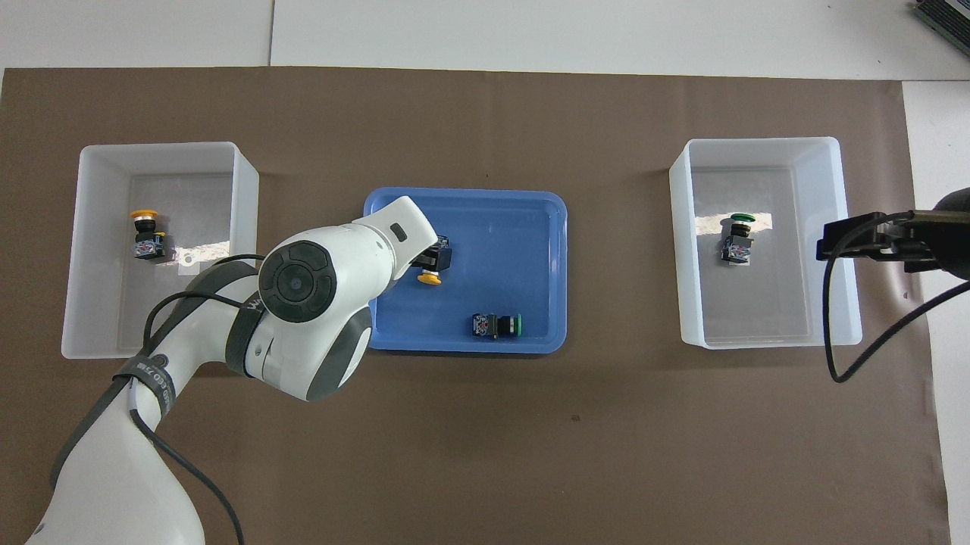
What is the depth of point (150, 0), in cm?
94.9
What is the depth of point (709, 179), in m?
0.898
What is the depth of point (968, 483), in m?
0.844
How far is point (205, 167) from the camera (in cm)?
89.2
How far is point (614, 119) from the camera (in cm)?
92.5
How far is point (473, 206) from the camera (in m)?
0.891
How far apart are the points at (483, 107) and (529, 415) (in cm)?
53.8
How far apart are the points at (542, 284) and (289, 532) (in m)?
0.566
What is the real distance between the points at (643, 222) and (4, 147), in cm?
111.4
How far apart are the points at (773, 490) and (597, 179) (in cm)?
58.5
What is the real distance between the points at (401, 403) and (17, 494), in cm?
61.5
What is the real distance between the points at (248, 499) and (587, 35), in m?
0.975
